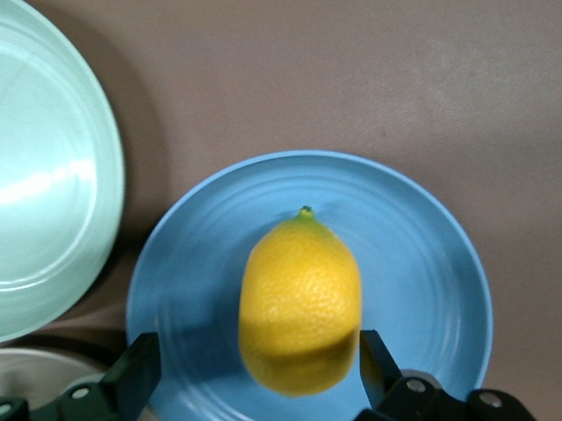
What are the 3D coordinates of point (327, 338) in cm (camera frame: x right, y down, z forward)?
(1.9, 5.3, 14.3)

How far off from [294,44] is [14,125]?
165 mm

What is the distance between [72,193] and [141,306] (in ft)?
0.250

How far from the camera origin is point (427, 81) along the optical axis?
0.187m

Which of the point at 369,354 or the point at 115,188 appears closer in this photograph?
the point at 369,354

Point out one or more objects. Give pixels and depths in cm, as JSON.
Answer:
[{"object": "lemon", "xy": [300, 303], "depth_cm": 14.3}, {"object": "blue plate", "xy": [421, 263], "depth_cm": 18.6}]

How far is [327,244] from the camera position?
157 millimetres

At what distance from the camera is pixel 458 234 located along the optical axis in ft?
0.557

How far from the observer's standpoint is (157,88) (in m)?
0.193

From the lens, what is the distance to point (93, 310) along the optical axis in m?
0.212

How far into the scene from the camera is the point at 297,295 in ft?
0.471

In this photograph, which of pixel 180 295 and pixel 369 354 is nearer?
pixel 369 354

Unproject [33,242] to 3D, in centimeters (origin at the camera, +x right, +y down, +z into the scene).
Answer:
(-14.7, 1.8, 19.8)

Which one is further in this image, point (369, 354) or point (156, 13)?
point (156, 13)

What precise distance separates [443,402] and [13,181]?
23.7cm

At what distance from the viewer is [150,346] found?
0.139m

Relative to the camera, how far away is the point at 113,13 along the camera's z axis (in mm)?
190
